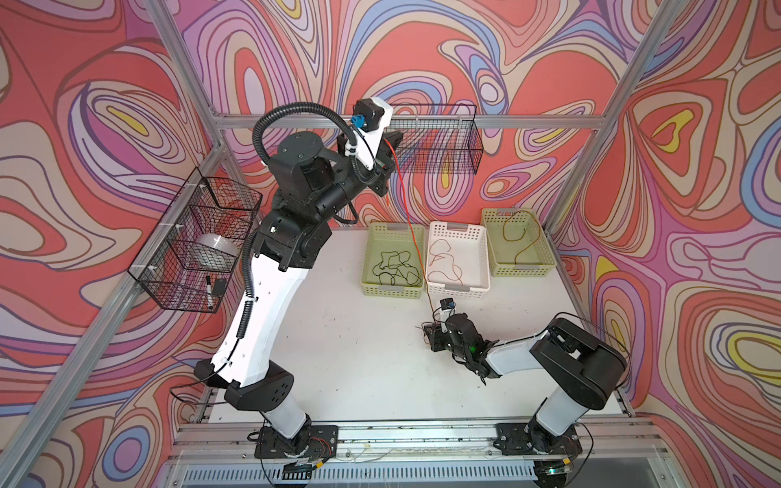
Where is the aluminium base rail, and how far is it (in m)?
(461, 442), 0.758 m
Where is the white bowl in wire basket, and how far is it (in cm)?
(222, 246), 74.5 cm
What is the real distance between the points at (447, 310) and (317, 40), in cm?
80.6
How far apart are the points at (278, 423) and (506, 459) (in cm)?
54.9
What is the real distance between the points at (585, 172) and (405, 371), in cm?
92.9
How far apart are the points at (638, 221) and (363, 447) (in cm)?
94.2
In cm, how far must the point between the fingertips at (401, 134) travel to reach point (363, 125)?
13.6
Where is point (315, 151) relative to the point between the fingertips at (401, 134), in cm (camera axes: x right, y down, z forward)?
-10.8, 8.2, -14.9
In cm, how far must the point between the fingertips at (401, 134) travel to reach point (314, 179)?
20.4
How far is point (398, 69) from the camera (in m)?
0.848
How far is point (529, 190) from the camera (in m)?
1.170
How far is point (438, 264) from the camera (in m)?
1.113
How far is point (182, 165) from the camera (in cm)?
79.6
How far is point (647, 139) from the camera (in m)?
0.798
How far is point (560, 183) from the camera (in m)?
1.138
